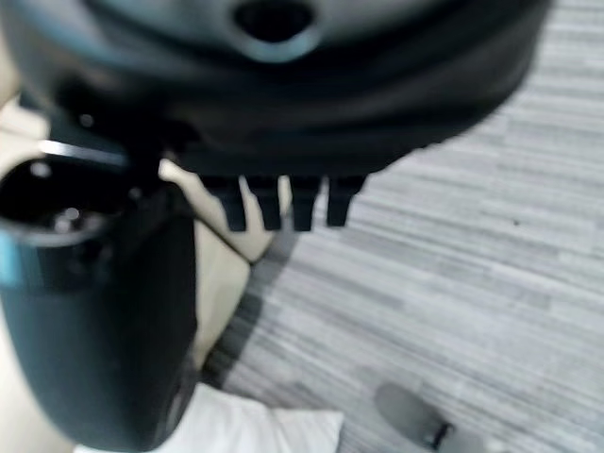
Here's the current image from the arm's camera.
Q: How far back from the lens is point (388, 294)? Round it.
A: about 24 inches
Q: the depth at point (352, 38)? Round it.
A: about 2 inches
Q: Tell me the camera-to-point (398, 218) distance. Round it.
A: about 26 inches
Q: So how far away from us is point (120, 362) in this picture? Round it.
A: about 3 inches
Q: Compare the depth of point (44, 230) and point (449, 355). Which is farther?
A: point (449, 355)
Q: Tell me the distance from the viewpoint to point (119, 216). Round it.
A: about 3 inches
